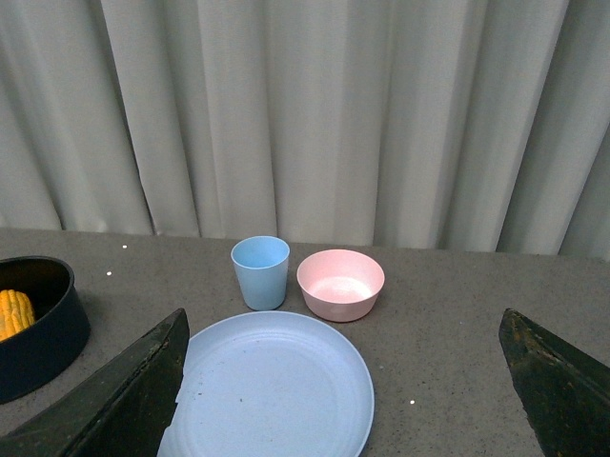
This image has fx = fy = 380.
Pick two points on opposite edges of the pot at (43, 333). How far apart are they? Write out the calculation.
Real size ≈ 15.8 cm
Edge pixels: (45, 256), (45, 383)
Size in pixels = 383 − 256 = 127 px
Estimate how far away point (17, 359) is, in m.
0.394
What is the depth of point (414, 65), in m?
0.535
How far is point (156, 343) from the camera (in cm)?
8.2
